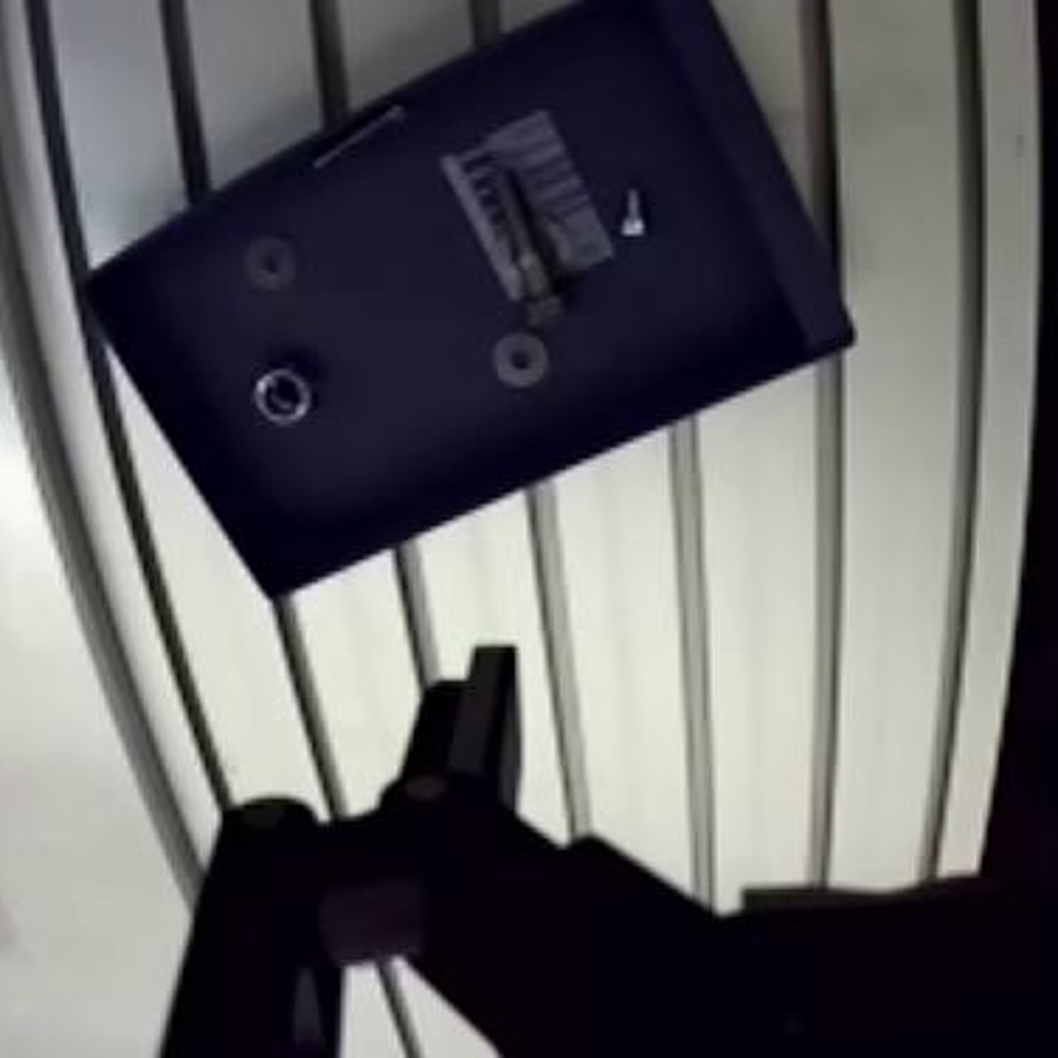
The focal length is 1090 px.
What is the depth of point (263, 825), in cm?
11.6
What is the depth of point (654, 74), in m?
0.302
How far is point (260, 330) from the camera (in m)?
0.336
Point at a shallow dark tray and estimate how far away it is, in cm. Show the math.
Pixel: (702, 223)
Endpoints: (377, 103), (546, 477)
Span in pixels = √((546 - 377)² + (477 - 103)²) = 410 px
Actual span ≈ 12.8 cm
Depth = focal length × actual span / span in pixels = 1090 × 12.8 / 410 = 34.0 cm
